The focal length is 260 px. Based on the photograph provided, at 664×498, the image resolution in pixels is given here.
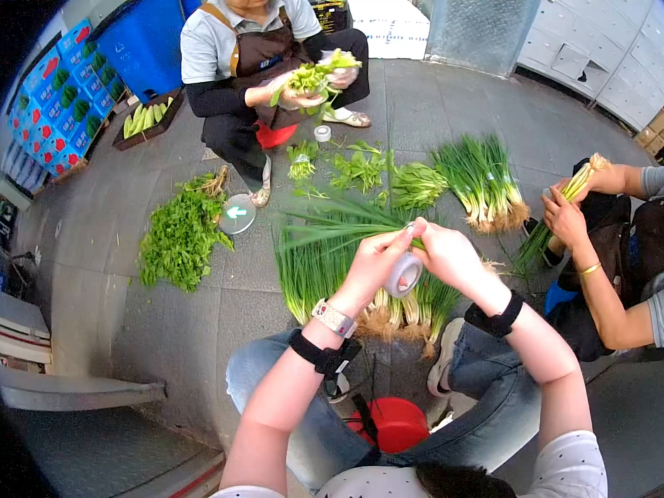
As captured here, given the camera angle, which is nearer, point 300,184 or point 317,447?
point 317,447

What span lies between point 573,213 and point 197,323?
123.4cm

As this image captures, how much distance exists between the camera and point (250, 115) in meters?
0.72

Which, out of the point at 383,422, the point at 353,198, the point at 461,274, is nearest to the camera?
the point at 461,274

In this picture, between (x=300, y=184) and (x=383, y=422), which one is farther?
(x=300, y=184)

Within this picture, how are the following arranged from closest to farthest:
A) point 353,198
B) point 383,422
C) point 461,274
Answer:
point 461,274
point 383,422
point 353,198

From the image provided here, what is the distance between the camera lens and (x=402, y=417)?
56.4cm

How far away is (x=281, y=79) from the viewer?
0.49 metres

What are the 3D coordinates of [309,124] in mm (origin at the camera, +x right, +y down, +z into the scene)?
(-125, -602, 1133)

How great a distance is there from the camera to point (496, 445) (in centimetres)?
26.9

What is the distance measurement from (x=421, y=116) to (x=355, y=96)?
0.36 meters

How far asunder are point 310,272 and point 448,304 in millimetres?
465

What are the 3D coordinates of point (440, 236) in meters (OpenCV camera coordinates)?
(0.142, -0.017, 0.317)

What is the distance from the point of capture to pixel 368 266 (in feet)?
1.00

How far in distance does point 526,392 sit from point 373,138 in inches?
42.47

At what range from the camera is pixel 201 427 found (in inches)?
29.03

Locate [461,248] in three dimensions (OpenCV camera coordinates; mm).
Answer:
(173, -1, 311)

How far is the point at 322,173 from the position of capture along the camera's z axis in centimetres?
100.3

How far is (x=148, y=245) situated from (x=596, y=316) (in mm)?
1623

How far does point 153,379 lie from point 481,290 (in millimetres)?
1261

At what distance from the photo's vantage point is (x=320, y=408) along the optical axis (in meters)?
0.36

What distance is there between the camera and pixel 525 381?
0.27m
